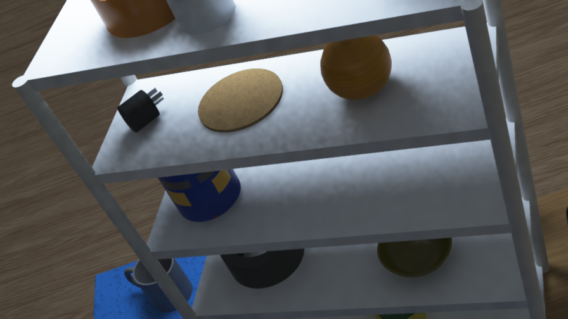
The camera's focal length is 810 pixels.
- Give me the range from the camera to the coaster at (240,100).
- 36.9 inches
- Based on this photo, what's the distance between the plug at (141,109) and the coaster at (240,100)?
- 4.6 inches
- What depth would a depth sensor at the camera report for pixel (255,200)?
- 40.8 inches
- From this vantage point, how far off is the plug at (141,109)?
- 37.3 inches
- Depth difference? pixel (153,284) vs. pixel (331,31).
- 23.2 inches
- Checking: how far is pixel (173,242) from pixel (234,175)?
- 4.6 inches
